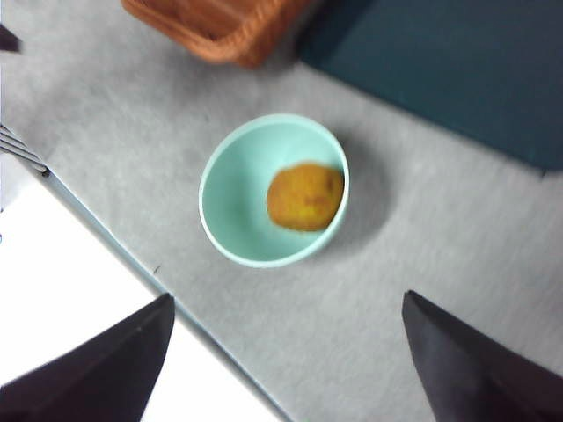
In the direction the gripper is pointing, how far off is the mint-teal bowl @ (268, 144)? Ignoring sideways offset, the mint-teal bowl @ (268, 144) is ahead of the fingertips along the gripper's axis by 221 mm.
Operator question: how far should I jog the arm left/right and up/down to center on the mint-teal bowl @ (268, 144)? Aligning the claw with the mint-teal bowl @ (268, 144) in the gripper's own frame takes 17 mm left and 4 mm up.
